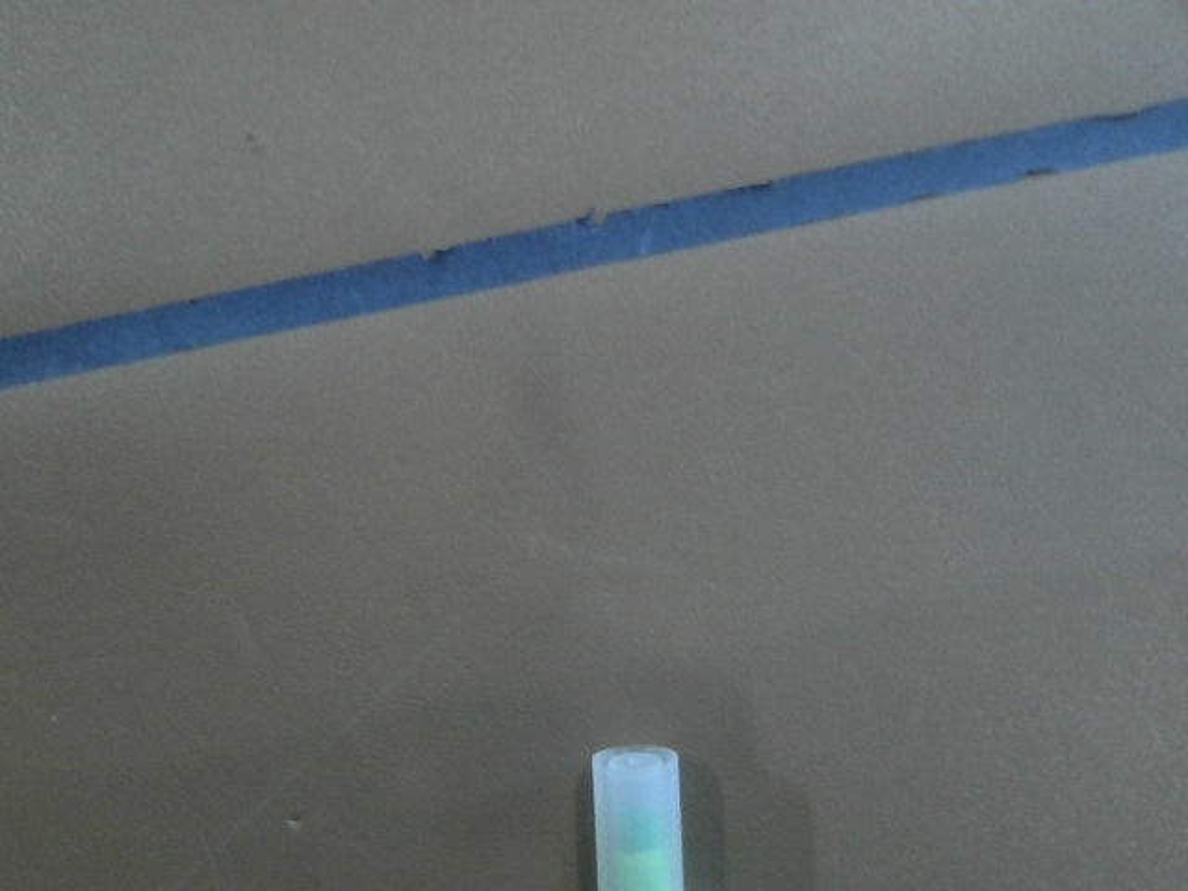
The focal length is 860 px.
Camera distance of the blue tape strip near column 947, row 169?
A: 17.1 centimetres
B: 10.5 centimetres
A
